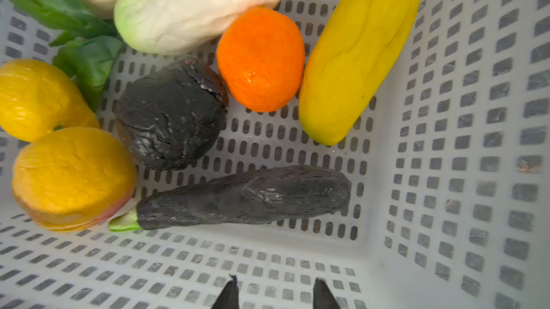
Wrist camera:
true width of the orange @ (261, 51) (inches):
2.2
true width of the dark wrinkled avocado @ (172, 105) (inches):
2.7
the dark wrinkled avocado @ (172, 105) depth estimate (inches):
5.4
